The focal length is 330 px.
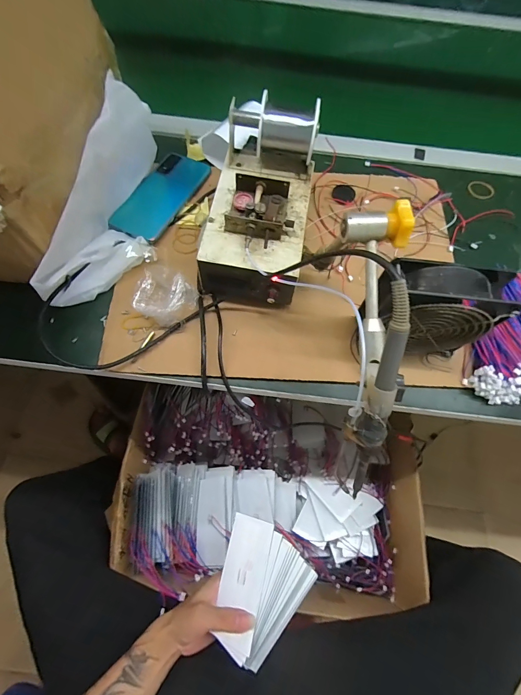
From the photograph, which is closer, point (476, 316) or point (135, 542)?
point (476, 316)

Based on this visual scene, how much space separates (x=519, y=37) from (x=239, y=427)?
1.140m

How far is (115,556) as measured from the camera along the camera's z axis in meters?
0.504

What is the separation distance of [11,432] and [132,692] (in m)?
0.984

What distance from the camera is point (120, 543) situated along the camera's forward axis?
0.516 metres

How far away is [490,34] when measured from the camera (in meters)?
0.807

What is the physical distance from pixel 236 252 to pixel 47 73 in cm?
22.4

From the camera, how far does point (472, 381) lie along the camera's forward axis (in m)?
0.376

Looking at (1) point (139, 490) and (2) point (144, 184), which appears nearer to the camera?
(2) point (144, 184)

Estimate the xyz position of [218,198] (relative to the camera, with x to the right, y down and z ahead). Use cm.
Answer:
(-4.9, -17.4, 38.2)

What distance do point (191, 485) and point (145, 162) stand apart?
1.777ft

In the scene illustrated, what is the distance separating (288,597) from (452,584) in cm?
30.5

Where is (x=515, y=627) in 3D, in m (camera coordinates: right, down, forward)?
(0.376, 0.412, 0.481)

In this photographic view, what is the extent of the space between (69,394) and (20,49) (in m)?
1.033

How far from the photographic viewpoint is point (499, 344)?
15.20 inches

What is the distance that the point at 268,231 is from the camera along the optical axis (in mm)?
350

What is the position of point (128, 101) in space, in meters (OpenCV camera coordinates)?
(-0.149, -0.278, 0.369)

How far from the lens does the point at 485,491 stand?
1032 millimetres

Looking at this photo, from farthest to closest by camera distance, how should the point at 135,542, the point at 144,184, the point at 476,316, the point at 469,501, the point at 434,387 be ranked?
the point at 469,501, the point at 135,542, the point at 144,184, the point at 434,387, the point at 476,316

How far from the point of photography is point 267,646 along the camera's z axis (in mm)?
405

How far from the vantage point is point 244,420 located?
620 mm

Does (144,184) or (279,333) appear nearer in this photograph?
(279,333)

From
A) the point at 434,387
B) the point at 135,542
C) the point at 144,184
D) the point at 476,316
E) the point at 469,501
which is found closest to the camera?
the point at 476,316
